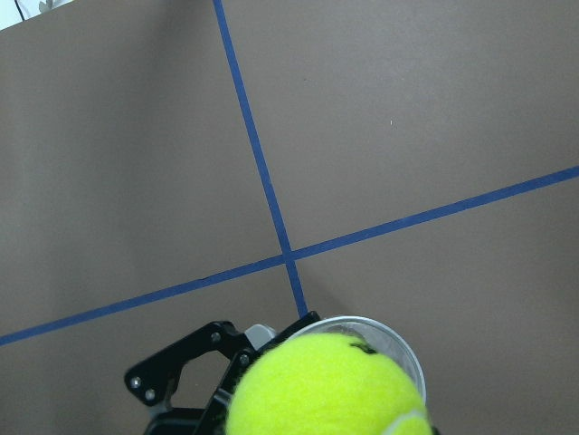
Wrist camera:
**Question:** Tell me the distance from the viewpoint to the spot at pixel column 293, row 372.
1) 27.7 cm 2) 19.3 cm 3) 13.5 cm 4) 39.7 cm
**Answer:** 3) 13.5 cm

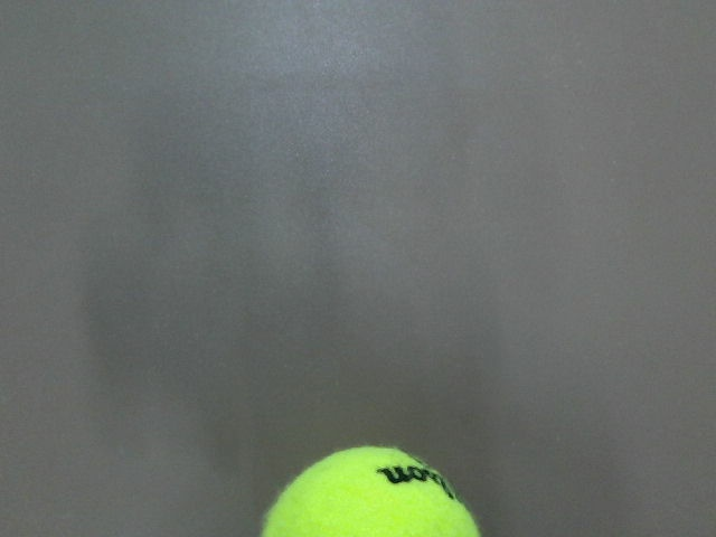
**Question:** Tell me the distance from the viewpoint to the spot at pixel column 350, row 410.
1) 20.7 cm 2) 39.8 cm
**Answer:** 1) 20.7 cm

